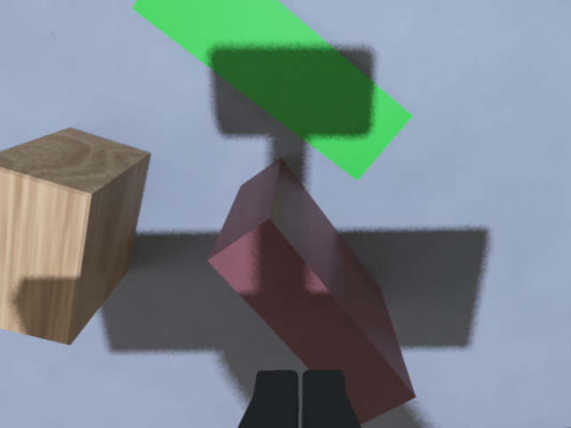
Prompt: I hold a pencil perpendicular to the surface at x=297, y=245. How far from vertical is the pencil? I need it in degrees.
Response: 89

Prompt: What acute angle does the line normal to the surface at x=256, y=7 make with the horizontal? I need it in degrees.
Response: 90

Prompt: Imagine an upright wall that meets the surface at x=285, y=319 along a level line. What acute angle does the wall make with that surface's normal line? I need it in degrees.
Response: 0

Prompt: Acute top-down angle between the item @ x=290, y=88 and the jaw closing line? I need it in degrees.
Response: 38

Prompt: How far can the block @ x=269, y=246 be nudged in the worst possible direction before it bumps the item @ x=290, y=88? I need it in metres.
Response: 0.01

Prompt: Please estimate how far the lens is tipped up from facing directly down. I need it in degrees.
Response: 23

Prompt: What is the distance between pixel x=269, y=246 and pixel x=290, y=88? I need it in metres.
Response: 0.07

